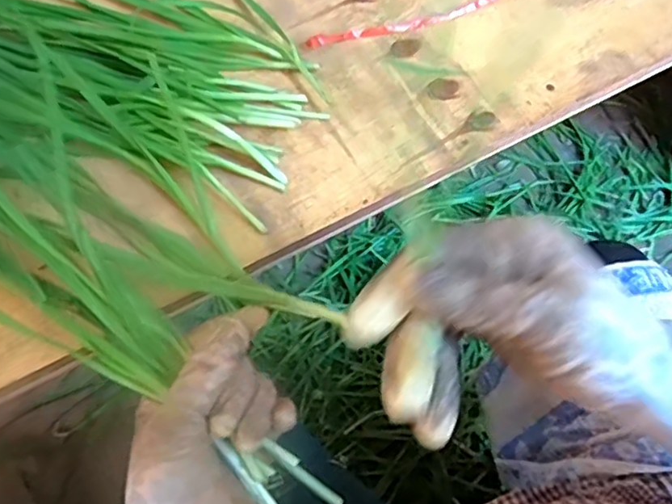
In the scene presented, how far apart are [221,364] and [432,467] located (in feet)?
2.138

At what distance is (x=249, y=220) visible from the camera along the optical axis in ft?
1.308

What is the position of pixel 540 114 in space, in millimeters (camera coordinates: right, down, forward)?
(156, -105, 449)

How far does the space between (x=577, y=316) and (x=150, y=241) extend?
270 mm

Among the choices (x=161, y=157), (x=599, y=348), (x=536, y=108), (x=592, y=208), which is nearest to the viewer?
(x=599, y=348)

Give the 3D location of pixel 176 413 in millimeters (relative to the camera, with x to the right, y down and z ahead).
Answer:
(-74, 75, 292)

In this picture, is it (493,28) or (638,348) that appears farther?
(493,28)

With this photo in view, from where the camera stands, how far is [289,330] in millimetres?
986

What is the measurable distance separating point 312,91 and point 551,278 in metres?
0.276

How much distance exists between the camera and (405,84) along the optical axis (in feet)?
1.502

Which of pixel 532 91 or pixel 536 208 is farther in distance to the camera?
pixel 536 208

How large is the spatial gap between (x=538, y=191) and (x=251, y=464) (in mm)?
942

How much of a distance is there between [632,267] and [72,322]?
0.482 m

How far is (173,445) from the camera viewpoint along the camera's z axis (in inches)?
11.46

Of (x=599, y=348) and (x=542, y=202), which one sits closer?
(x=599, y=348)

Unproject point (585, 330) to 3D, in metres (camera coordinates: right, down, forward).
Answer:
(0.093, 0.029, 0.222)

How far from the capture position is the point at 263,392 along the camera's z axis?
32.9cm

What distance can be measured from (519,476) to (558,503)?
219mm

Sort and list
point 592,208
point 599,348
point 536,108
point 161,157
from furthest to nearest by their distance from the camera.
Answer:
point 592,208 → point 536,108 → point 161,157 → point 599,348

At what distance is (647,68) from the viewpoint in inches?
18.66

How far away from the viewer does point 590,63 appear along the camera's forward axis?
47.3 cm

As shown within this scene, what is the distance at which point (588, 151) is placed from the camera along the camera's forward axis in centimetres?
118.5

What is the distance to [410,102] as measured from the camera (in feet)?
1.485
